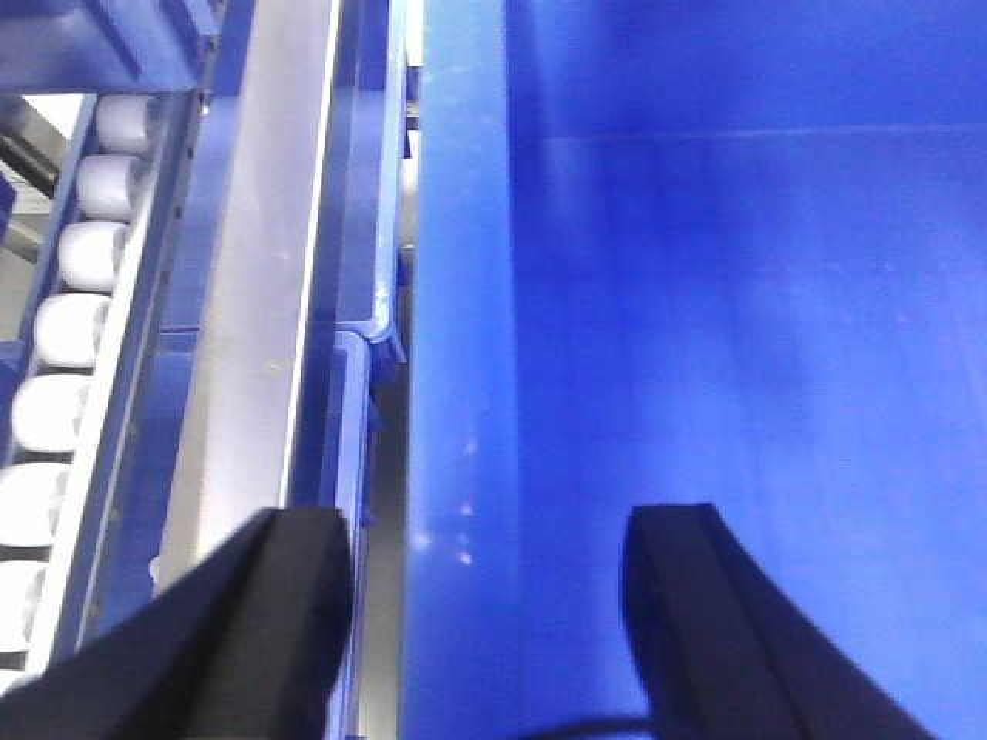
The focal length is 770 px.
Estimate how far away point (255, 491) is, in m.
0.250
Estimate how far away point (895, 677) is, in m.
0.248
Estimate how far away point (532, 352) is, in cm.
29.3
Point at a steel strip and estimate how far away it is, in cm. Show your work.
Position in the image: (264, 232)
Endpoints: (211, 287), (308, 303)
Apparent span = √((308 - 211)² + (303 - 287)²) = 98 px
Real span ≈ 3.6 cm
Distance from the camera = focal length · real span / apparent span = 770 · 3.6 / 98 = 28.3 cm
